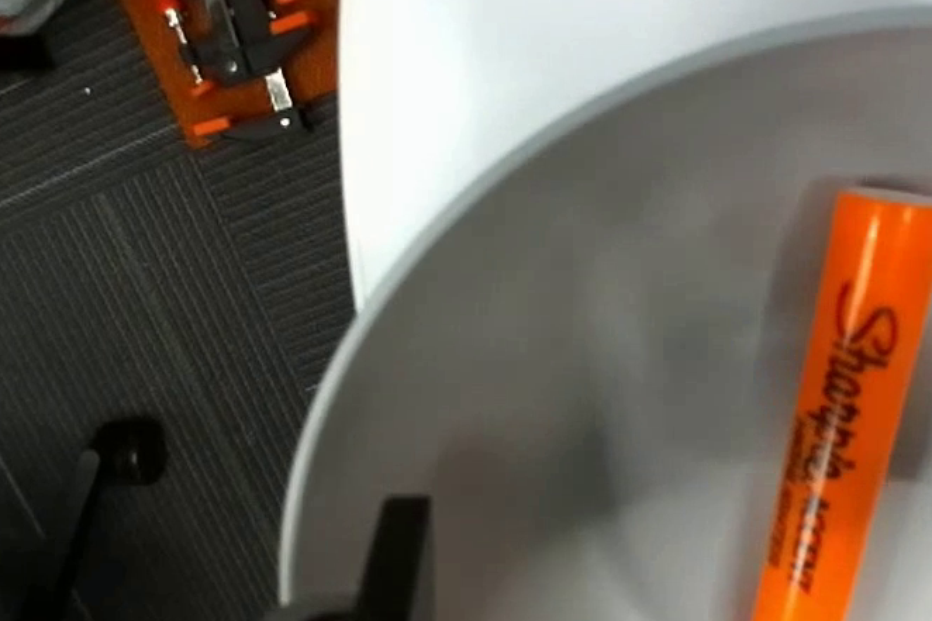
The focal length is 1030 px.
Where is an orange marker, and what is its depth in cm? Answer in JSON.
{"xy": [844, 445], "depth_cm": 18.6}
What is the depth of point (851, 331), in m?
0.178
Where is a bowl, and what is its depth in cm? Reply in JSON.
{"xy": [506, 320], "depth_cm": 17.3}
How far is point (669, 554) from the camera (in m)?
0.217
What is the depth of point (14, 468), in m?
1.064
